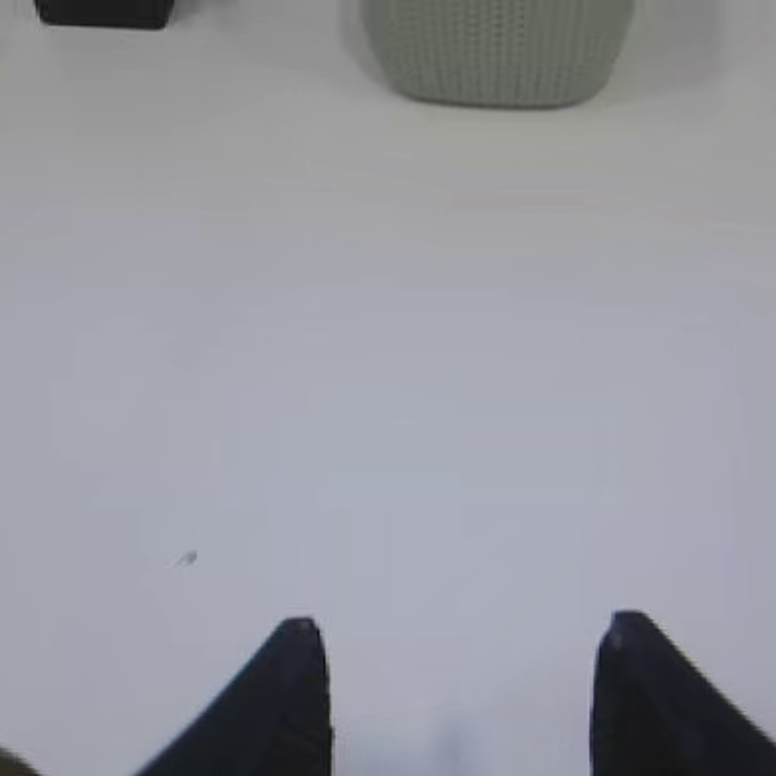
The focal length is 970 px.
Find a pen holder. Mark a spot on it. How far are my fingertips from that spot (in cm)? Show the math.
Where the fingertips would meet: at (454, 642), depth: about 12.1 cm
Pen holder: at (515, 54), depth: about 48.9 cm
Forward = object depth - fingertip depth = 48.9 - 12.1 = 36.8 cm
Right of the fingertips: about 2.7 cm
Down from the fingertips: about -21.8 cm
Distance = sqrt(forward^2 + right^2 + down^2) = sqrt(36.8^2 + 2.7^2 + (-21.8)^2) = 42.9 cm
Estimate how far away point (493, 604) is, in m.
0.363
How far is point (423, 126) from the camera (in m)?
0.516
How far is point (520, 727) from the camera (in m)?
0.337
